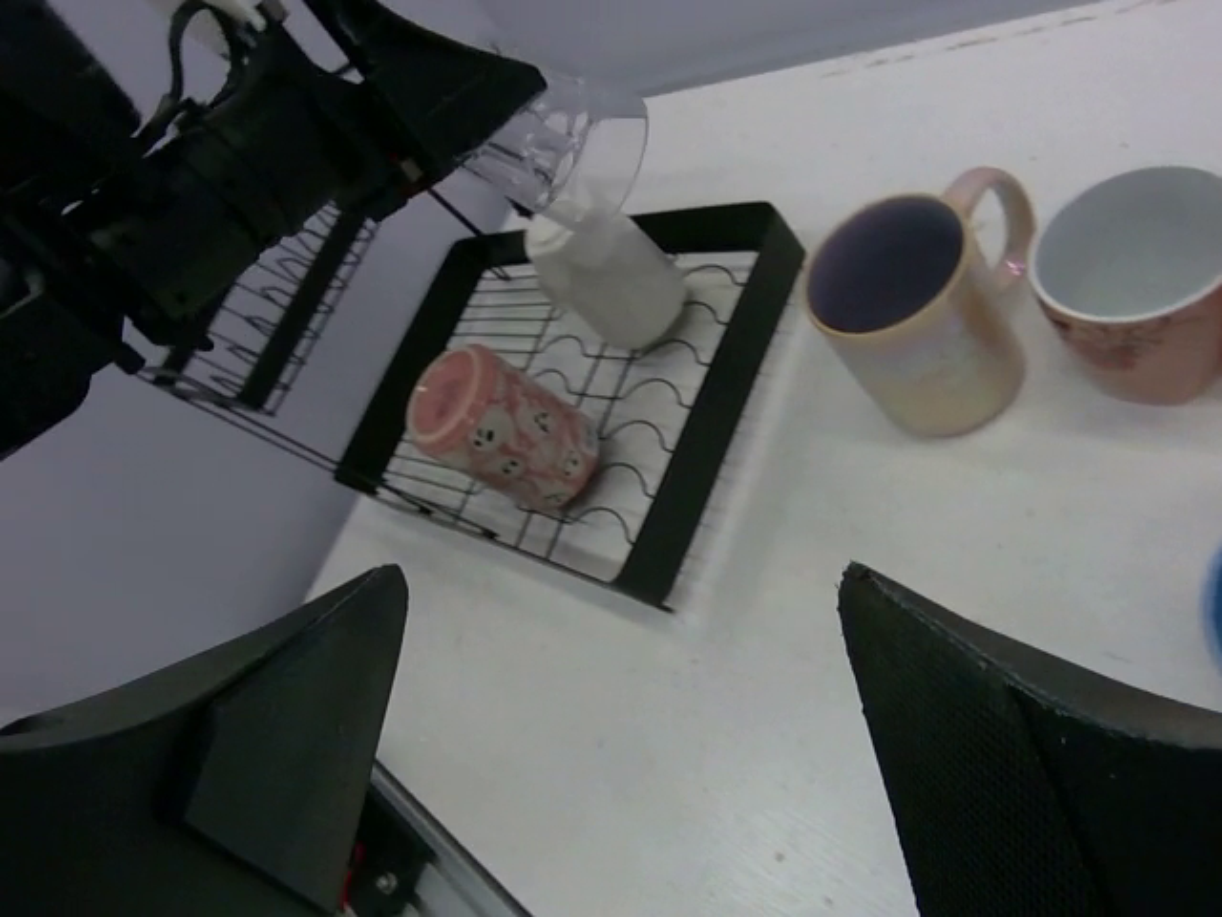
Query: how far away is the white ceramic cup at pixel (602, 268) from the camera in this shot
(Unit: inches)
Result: 20.9 inches
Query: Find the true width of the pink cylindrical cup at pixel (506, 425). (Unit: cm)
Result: 8.0 centimeters
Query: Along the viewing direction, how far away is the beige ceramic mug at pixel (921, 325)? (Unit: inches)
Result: 13.8 inches
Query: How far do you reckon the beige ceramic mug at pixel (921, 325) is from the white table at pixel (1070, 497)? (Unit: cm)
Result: 12.6 centimeters
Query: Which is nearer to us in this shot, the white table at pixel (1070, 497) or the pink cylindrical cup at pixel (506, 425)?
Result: the white table
